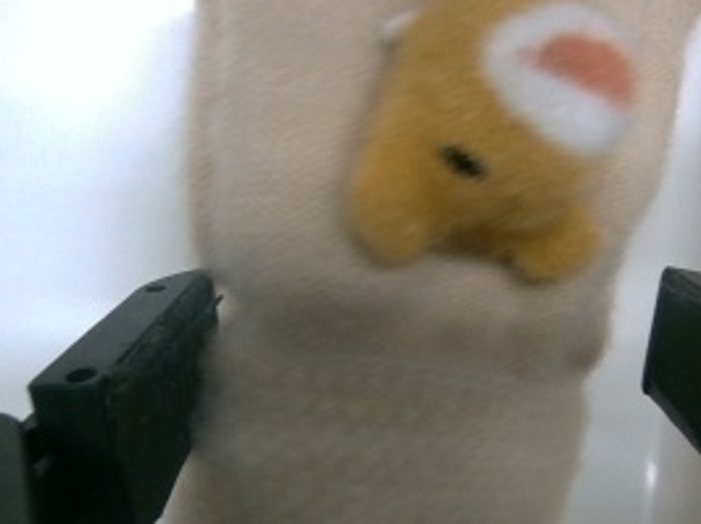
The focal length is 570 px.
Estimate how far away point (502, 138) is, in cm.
6.9
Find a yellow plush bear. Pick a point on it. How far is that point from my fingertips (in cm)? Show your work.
Where the fingertips would meet: pixel (446, 323), depth ≈ 11.2 cm
Yellow plush bear: pixel (502, 117), depth ≈ 6.9 cm
Ahead = object depth - fingertip depth = 6.9 - 11.2 = -4.3 cm
Right of the fingertips ≈ 0.3 cm
Down from the fingertips ≈ -2.6 cm
Distance = sqrt(ahead^2 + right^2 + down^2) = sqrt((-4.3)^2 + 0.3^2 + (-2.6)^2) = 5.0 cm
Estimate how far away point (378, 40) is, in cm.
7.5
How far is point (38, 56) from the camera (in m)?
0.110
